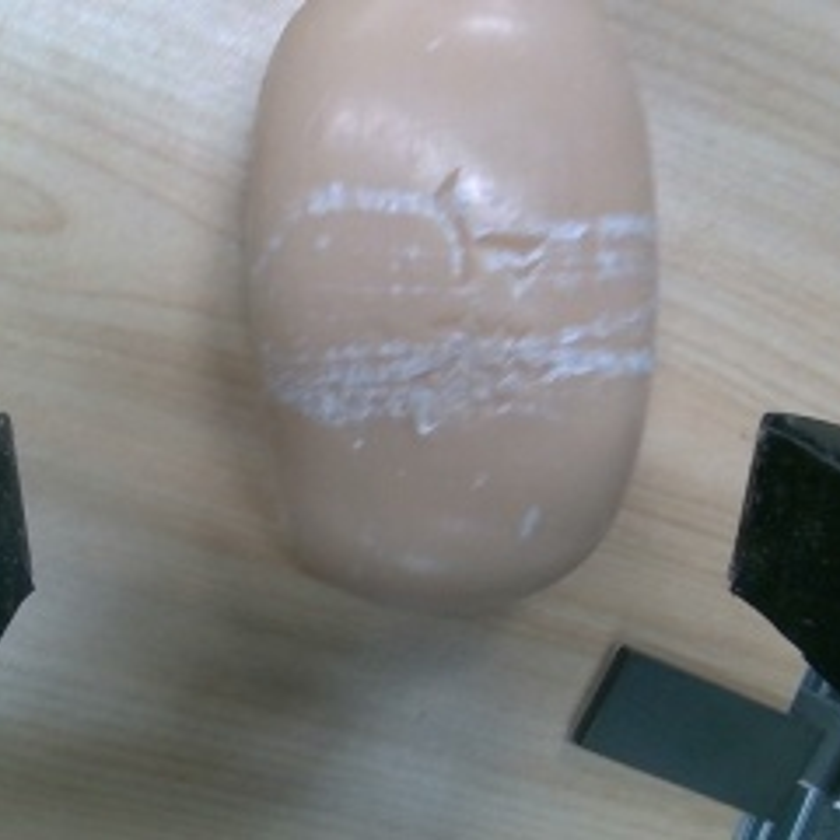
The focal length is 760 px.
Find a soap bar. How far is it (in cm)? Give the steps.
Position in the image: (453, 299)
Endpoints: (246, 304), (656, 304)
Span in pixels = 656 - 246 = 410 px
Physical span ≈ 5.5 cm
Depth = focal length · physical span / span in pixels = 760 · 5.5 / 410 = 10.2 cm
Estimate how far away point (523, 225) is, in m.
0.096
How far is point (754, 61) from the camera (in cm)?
12.2
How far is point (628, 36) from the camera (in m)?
0.120
